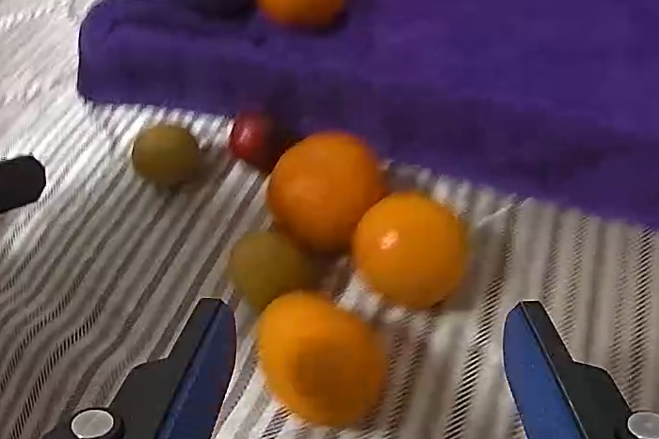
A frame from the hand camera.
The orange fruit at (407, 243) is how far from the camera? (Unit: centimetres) Roughly 16.0 cm from the viewpoint.
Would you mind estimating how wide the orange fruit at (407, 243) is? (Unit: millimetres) Best guess: 34 mm.
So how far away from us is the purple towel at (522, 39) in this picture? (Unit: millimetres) It's roughly 254 mm from the lens.
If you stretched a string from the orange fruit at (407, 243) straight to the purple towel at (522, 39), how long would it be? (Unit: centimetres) roughly 13.6 cm
